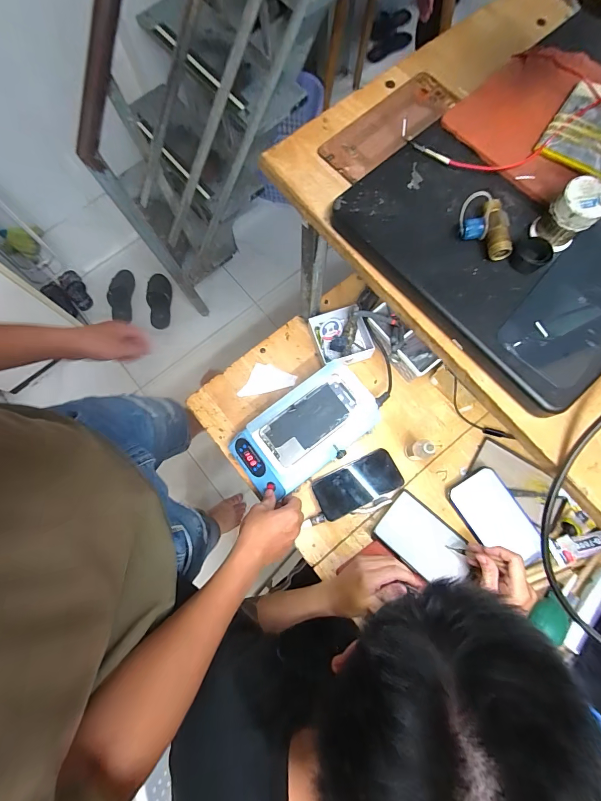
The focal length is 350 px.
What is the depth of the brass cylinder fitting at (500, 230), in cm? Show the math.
Endpoints: (492, 198), (501, 261)
True size ~ 5.1 cm
Apparent size = sqrt((501 - 492)**2 + (261 - 198)**2) = 64 px
Depth = focal length * true size / apparent size = 350 * 5.1 / 64 = 27.9 cm
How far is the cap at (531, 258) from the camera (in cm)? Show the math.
Endpoints: (510, 255), (553, 255)
True size ~ 3.5 cm
Apparent size = 553 - 510 = 43 px
Depth = focal length * true size / apparent size = 350 * 3.5 / 43 = 28.5 cm
